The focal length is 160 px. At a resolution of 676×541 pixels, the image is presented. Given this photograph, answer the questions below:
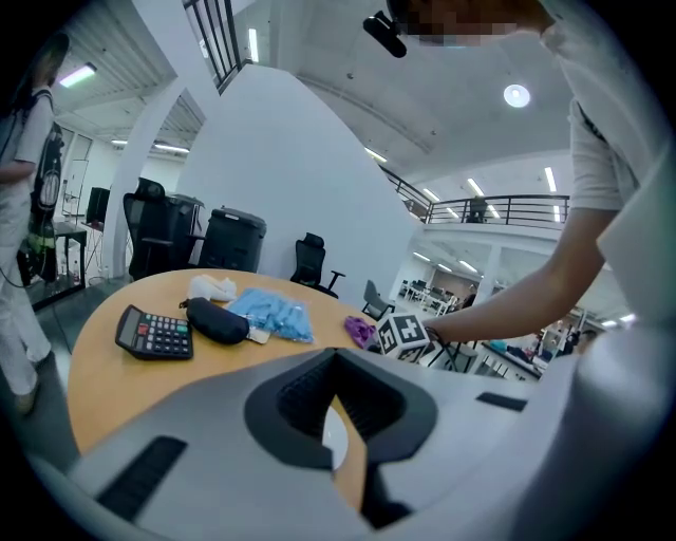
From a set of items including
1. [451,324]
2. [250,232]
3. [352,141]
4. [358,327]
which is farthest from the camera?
[352,141]

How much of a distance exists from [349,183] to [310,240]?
1.122m

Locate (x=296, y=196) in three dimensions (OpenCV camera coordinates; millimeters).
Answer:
(-567, -1044, 2091)

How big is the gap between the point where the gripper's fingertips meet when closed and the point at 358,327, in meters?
0.479

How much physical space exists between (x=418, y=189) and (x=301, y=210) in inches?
164.48

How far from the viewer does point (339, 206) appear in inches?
92.99

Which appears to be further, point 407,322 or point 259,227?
point 259,227

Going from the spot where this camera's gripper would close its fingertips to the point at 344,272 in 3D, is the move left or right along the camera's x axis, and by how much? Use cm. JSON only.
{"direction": "right", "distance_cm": 13.0}

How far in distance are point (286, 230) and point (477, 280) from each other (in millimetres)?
6000

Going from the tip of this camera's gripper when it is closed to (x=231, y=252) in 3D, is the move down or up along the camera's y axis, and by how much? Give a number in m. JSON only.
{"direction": "up", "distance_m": 0.228}

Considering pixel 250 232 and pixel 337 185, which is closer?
pixel 250 232

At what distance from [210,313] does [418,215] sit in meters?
5.361

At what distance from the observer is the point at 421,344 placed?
0.237 meters

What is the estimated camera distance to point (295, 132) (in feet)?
6.096

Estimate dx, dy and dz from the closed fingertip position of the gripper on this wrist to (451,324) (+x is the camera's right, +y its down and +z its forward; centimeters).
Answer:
(23.2, 6.2, 17.1)

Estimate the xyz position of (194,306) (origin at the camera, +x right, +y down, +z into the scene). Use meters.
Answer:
(-0.313, 0.082, 0.279)

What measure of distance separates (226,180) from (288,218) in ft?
3.317

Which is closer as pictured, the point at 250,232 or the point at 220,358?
the point at 220,358

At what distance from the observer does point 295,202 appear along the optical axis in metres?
2.106

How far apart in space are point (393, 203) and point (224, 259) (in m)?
2.796

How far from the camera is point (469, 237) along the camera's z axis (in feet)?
10.366

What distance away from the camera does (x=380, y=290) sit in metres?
3.025

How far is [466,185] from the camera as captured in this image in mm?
3487

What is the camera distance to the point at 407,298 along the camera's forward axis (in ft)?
17.135

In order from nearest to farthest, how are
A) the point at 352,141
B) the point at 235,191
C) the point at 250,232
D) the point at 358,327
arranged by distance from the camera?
the point at 358,327 < the point at 250,232 < the point at 235,191 < the point at 352,141

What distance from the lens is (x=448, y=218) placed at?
12.203 ft

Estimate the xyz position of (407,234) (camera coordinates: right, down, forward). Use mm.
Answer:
(1424, -724, 3014)
